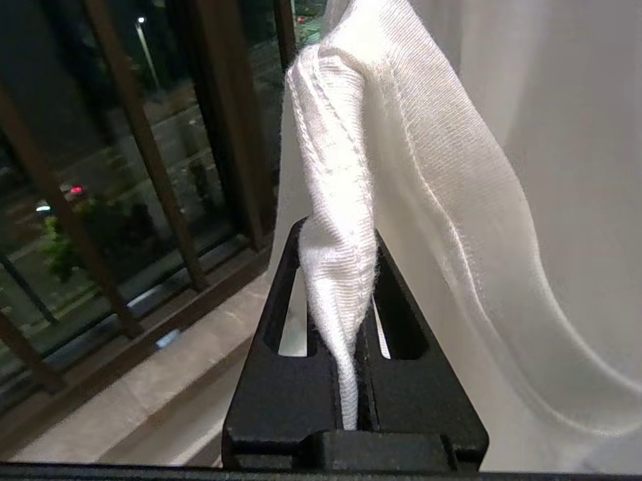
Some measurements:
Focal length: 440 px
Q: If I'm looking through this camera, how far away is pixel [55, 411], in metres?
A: Looks like 0.625 m.
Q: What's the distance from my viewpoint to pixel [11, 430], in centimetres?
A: Roughly 59.3 cm from the viewpoint.
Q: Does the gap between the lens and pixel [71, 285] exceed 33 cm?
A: yes
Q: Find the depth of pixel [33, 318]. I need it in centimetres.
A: 58.6 cm from the camera.
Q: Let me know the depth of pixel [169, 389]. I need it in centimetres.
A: I'd estimate 66.5 cm.
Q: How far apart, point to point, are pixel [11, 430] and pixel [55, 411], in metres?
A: Just about 0.060 m.
